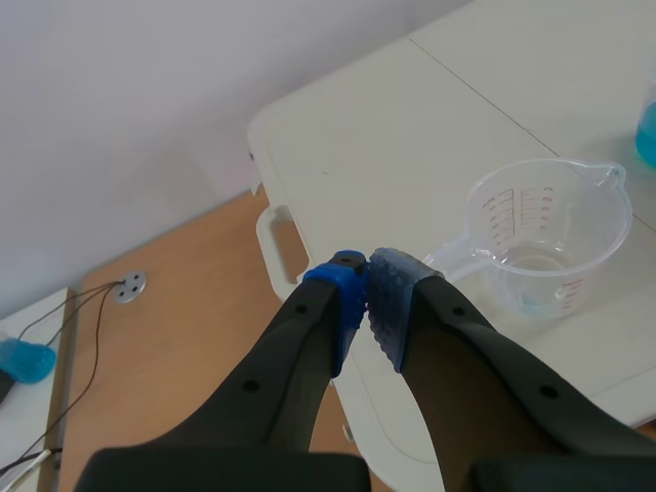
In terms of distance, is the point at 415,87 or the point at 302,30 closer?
the point at 415,87

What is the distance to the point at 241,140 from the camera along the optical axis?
0.767m

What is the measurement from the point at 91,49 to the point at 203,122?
0.192 meters

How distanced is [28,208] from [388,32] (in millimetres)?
716

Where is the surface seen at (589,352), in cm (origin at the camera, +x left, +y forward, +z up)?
(-17.6, 27.1, -6.7)

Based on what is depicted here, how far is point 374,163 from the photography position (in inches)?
17.59

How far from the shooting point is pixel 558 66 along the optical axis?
0.445 m

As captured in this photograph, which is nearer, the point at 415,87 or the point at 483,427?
the point at 483,427

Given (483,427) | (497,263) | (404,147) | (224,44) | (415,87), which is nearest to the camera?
(483,427)

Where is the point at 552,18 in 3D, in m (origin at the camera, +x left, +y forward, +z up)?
(-0.276, 0.496, 0.293)

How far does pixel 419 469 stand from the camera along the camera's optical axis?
0.855ft

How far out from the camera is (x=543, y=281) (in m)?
0.233

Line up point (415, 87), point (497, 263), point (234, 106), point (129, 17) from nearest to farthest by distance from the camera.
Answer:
1. point (497, 263)
2. point (415, 87)
3. point (129, 17)
4. point (234, 106)

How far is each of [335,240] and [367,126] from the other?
0.172 m

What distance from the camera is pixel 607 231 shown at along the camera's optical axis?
0.241 m

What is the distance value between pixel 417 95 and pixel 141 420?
0.597 meters

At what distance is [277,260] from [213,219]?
17.44 inches

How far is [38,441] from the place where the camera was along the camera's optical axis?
61.9 cm

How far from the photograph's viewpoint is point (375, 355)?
315mm

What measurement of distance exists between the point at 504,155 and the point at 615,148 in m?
0.092

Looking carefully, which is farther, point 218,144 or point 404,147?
point 218,144

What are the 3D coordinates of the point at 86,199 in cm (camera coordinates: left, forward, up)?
(45.2, 73.8, 10.1)

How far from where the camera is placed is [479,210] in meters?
0.281
